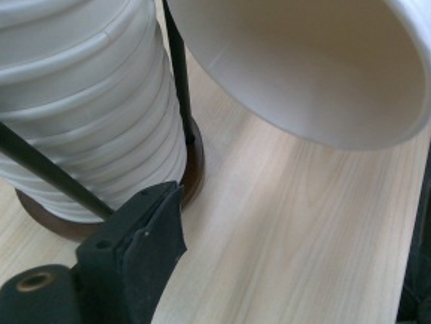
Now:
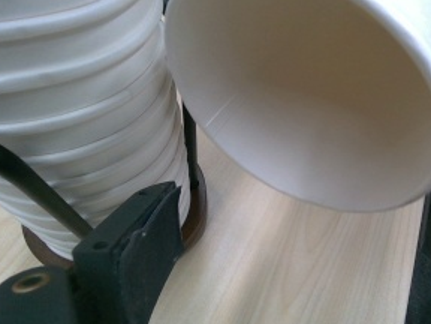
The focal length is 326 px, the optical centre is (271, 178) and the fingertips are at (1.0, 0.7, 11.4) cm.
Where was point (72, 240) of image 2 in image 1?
[66, 201]
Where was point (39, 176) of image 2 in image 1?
[18, 135]
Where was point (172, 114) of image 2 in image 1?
[160, 61]
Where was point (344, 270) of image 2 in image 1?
[346, 224]
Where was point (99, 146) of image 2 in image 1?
[80, 98]
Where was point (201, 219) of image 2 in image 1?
[199, 175]
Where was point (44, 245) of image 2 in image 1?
[39, 206]
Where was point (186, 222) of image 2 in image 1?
[183, 179]
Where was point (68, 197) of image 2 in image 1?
[53, 156]
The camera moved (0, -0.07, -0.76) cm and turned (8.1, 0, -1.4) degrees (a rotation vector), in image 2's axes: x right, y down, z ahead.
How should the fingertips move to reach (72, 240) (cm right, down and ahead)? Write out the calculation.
Match in image 1: (66, 201)
Lens distortion: small
With the camera's turn undone = (66, 201) rotated by (-8.1, 0, 1.4) degrees = (61, 243)
Shift in x = 61 - 72 = -11 px
Pixels from centre = 61 - 271 = -210 px
Depth = (focal length * move right - pixels from centre * move ahead) / shift = (326 * 0 - (-210) * (-0.76)) / (-11) = (0 - 159.6) / (-11) = -159.6 / (-11) = 14.5 cm
Right of the camera = (x - centre x) * depth / focal length = (72 - 271) * 14.5 / 326 = -8.9 cm
Down from the camera = (y - centre y) * depth / focal length = (240 - 178) * 14.5 / 326 = 2.8 cm
Offset = (right, down, depth) - fingertips = (-8.9, 2.8, 14.5) - (1.0, 0.7, 11.4) = (-9.9, 2.1, 3.1) cm
Would the fingertips close on that exact spot? no
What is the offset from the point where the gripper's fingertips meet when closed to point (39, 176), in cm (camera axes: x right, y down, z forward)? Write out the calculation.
Match in image 1: (18, 135)
Lens distortion: small
With the camera's turn undone = (18, 135) rotated by (-8.1, 0, 1.4) degrees = (21, 175)
Shift in x = 21 - 39 = -18 px
Pixels from centre = 21 - 271 = -250 px
Depth = (focal length * move right - pixels from centre * move ahead) / shift = (326 * 0 - (-250) * (-0.76)) / (-18) = (0 - 190) / (-18) = -190 / (-18) = 10.6 cm
Right of the camera = (x - centre x) * depth / focal length = (39 - 271) * 10.6 / 326 = -7.5 cm
Down from the camera = (y - centre y) * depth / focal length = (176 - 178) * 10.6 / 326 = -0.1 cm
Offset = (right, down, depth) - fingertips = (-7.5, -0.1, 10.6) - (1.0, 0.7, 11.4) = (-8.5, -0.8, -0.8) cm
Would the fingertips close on that exact spot? no
